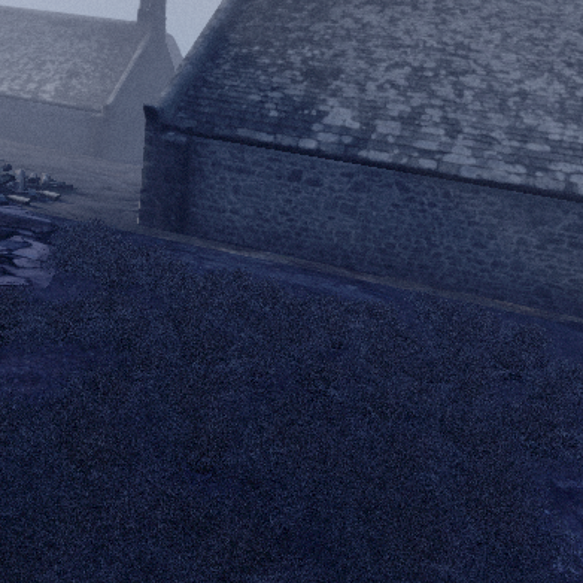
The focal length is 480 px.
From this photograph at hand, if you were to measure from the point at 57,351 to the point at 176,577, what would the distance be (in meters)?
3.98

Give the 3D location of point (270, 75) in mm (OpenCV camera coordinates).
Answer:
(-682, -6211, 14186)

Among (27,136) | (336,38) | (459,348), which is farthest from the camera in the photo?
(27,136)

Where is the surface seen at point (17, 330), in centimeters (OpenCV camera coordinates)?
(-340, 49, 560)

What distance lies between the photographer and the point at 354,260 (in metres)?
13.4

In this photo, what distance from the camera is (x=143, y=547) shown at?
287 cm

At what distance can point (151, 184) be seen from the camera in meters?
13.5

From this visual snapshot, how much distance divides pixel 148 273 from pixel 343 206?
623 cm

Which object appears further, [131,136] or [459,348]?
[131,136]

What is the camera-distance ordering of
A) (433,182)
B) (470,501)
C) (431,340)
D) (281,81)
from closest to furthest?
(470,501) < (431,340) < (433,182) < (281,81)

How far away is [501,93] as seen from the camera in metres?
13.7

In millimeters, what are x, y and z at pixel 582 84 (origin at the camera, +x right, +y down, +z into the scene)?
(7658, -5467, 13788)

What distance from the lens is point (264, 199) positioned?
13.4 metres

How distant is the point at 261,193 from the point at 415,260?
179 inches

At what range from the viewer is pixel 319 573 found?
11.0 ft

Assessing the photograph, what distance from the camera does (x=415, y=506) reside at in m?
3.78

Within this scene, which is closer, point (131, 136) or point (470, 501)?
point (470, 501)

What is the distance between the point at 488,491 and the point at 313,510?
1.66 m

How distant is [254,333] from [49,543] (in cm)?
430

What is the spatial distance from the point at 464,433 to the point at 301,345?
244 cm

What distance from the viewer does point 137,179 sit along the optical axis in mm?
23736

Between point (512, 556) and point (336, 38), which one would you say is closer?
point (512, 556)

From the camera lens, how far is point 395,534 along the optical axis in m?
3.58
